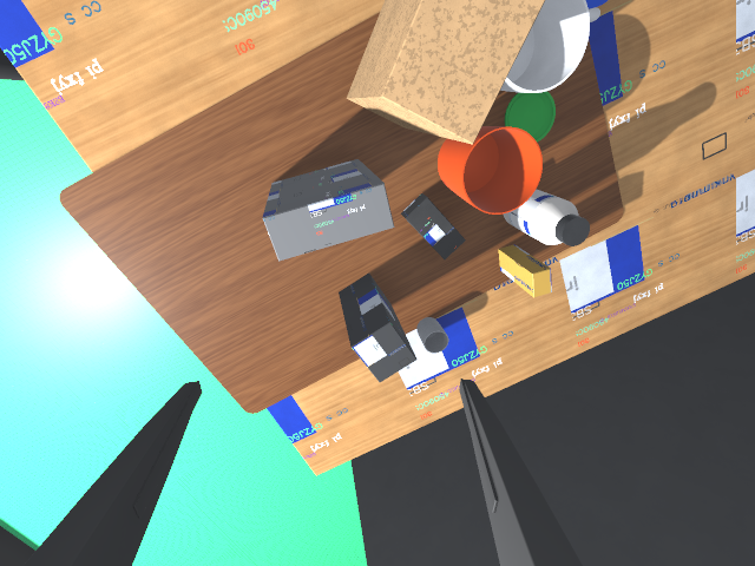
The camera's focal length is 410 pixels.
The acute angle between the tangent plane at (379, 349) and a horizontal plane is 0 deg.
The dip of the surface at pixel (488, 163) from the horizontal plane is 0 deg.
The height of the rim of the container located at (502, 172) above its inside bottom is 8.5 centimeters.
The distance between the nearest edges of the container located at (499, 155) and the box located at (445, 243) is 2.5 centimeters.
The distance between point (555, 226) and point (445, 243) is 12.0 centimeters.
